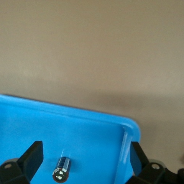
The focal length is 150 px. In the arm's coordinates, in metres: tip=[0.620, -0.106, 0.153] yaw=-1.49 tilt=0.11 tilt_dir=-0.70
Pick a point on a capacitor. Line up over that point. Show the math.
Capacitor: at (61, 169)
Going straight down, the gripper lands at: (85, 121)
Error right in the image ≈ -0.048 m
Error up in the image ≈ -0.079 m
Image right, in the arm's axes = (cos(yaw), sin(yaw)) = (cos(-1.49), sin(-1.49)) = (0.081, -0.997)
Image up, in the arm's axes = (-sin(yaw), cos(yaw)) = (0.997, 0.081)
Move = error right × image right + error up × image up = -0.048 × (0.081, -0.997) + (-0.079) × (0.997, 0.081) = (-0.083, 0.041) m
New position = tip + move = (0.620, -0.106) + (-0.083, 0.041) = (0.537, -0.065) m
Distance to move = √((-0.083)² + 0.041²) = 0.093 m
Lined up already (within 0.02 m)? 0.093 ≥ 0.02, so no
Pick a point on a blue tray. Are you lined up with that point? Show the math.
Blue tray: at (86, 126)
Going straight down, the gripper lands at: (85, 121)
Error right in the image ≈ 0.001 m
Error up in the image ≈ -0.011 m
Image right, in the arm's axes = (cos(yaw), sin(yaw)) = (cos(-1.49), sin(-1.49)) = (0.081, -0.997)
Image up, in the arm's axes = (-sin(yaw), cos(yaw)) = (0.997, 0.081)
Move = error right × image right + error up × image up = 0.001 × (0.081, -0.997) + (-0.011) × (0.997, 0.081) = (-0.011, -0.002) m
New position = tip + move = (0.620, -0.106) + (-0.011, -0.002) = (0.609, -0.108) m
Distance to move = √((-0.011)² + (-0.002)²) = 0.011 m
Lined up (within 0.02 m)? 0.011 < 0.02, so yes
